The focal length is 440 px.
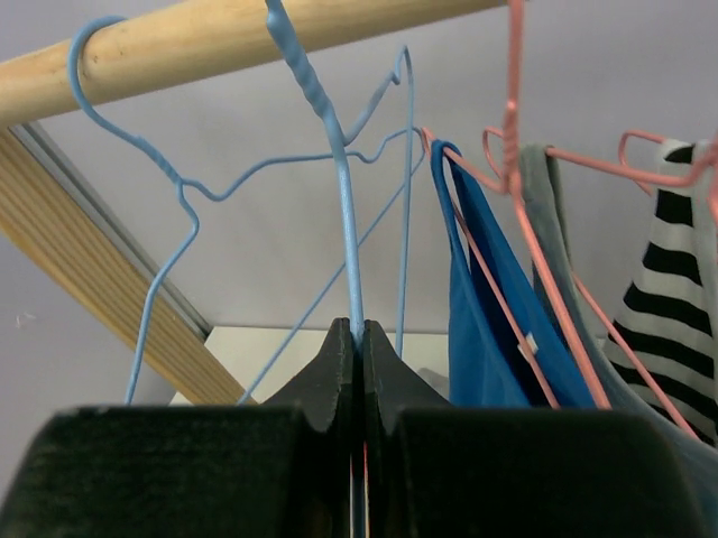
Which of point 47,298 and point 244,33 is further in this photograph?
point 47,298

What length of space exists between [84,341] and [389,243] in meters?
0.506

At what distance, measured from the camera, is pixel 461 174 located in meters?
0.298

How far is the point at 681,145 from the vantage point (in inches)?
10.36

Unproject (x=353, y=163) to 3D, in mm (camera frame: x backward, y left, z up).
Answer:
(-527, 12, 133)

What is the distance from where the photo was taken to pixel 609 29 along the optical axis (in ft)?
1.192

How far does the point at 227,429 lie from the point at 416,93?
0.461 metres

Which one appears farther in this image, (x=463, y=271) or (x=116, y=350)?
(x=116, y=350)

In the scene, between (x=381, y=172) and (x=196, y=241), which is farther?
(x=196, y=241)

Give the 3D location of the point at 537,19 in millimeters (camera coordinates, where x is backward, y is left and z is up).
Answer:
(-370, -149, 217)

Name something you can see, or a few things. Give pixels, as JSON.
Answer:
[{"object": "pink hanger", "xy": [514, 168]}, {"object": "light blue hanger", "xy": [342, 191]}]

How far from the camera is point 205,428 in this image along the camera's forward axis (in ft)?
0.109

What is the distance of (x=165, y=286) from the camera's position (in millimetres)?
817

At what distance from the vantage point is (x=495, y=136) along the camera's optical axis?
458 millimetres

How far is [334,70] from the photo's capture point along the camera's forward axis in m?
0.447

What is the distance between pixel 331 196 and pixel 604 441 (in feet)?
1.826

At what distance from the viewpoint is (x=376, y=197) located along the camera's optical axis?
559 millimetres

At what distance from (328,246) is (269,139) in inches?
7.02
